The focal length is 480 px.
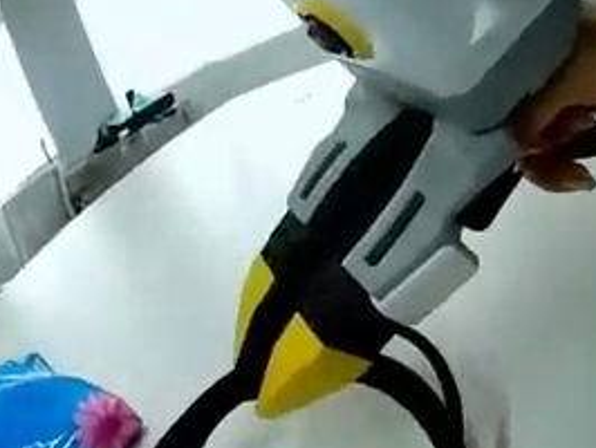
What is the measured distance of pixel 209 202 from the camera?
1.860ft

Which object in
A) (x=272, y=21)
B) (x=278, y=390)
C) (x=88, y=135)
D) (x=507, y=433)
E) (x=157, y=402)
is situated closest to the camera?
(x=507, y=433)

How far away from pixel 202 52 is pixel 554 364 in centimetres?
238.1

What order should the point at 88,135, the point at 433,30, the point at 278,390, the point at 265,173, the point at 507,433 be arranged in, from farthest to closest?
the point at 88,135 → the point at 265,173 → the point at 278,390 → the point at 507,433 → the point at 433,30

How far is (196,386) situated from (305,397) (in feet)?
0.35

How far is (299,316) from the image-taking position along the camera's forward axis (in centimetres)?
16.6

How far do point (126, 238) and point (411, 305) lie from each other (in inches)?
21.71

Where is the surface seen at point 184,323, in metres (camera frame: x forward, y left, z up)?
(0.325, 0.082, -0.066)

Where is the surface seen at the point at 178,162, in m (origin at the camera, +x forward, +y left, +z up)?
(0.982, 0.258, 0.132)

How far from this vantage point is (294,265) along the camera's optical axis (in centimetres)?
17.8

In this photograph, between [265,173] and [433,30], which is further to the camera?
[265,173]

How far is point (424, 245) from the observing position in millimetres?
137

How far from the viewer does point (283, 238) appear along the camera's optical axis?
0.18 metres

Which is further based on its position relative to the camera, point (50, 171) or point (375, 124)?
point (50, 171)

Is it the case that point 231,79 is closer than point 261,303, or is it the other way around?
point 261,303

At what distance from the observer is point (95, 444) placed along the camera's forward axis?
0.21 metres

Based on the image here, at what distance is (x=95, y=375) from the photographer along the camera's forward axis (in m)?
0.33

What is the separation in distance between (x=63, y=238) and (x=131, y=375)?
75.5cm

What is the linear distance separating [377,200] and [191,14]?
2345 millimetres

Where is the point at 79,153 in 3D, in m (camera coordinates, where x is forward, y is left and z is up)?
(2.678, 1.360, 0.457)

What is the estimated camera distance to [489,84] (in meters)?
0.11

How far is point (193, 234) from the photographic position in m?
0.49

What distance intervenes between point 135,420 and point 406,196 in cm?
19.3
